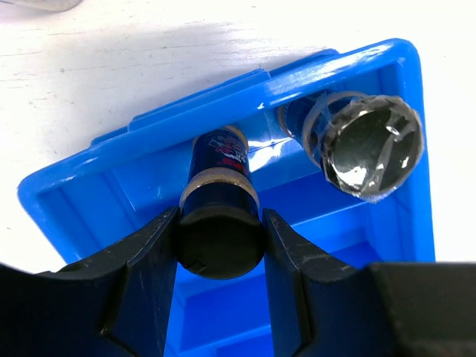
Quick sanity check: is the dark jar at (221,152) closer than 0.05 m to the end effector tips? -> yep
